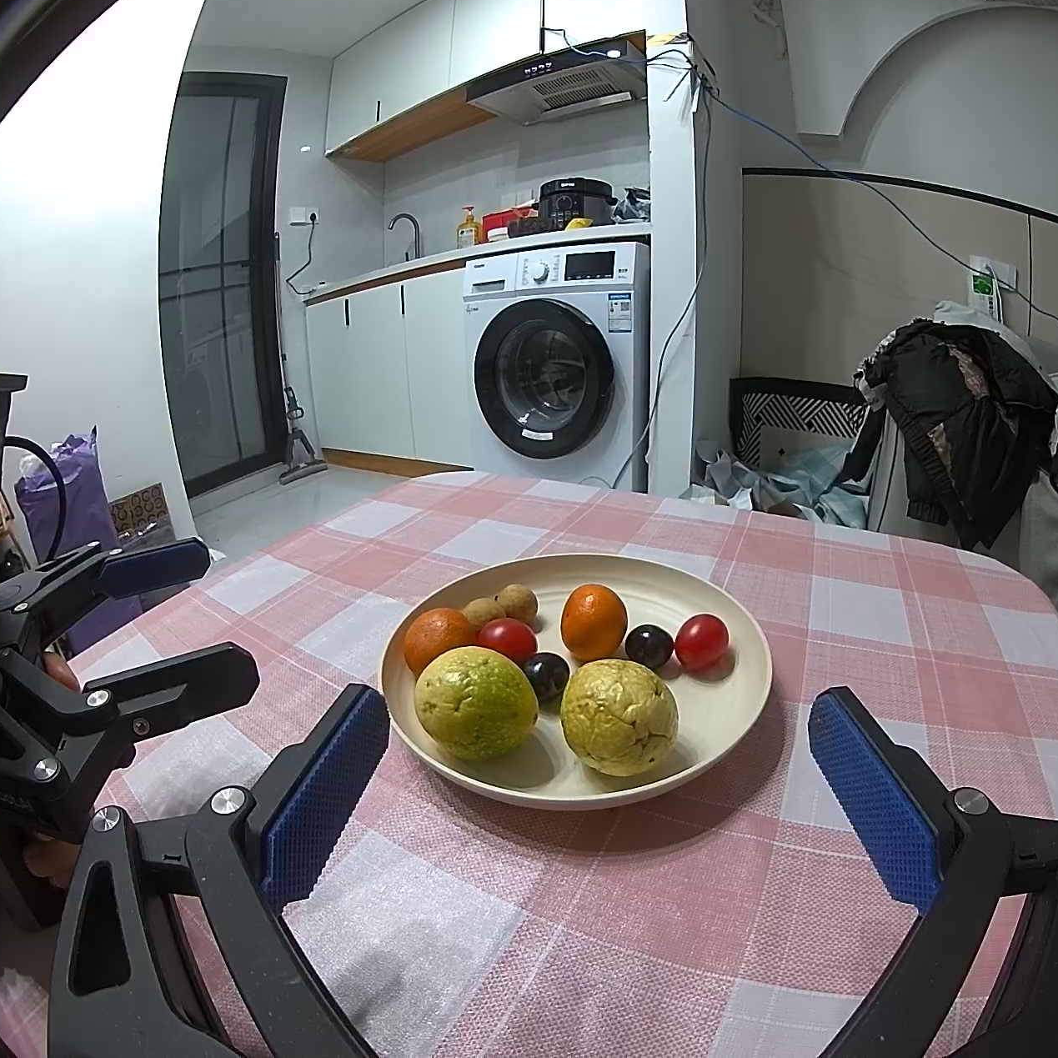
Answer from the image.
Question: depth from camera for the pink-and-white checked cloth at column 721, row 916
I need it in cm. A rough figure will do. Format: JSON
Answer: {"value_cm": 14}

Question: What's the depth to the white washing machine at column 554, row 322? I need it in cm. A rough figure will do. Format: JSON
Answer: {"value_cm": 135}

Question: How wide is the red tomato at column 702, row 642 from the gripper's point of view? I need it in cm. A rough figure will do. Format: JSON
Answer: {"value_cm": 3}

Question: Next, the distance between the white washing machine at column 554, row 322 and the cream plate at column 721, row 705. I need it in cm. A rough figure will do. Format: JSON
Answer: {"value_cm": 135}

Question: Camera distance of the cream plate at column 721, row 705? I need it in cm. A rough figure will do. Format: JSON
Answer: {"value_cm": 24}

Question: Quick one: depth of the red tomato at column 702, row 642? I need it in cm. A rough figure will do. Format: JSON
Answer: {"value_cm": 26}

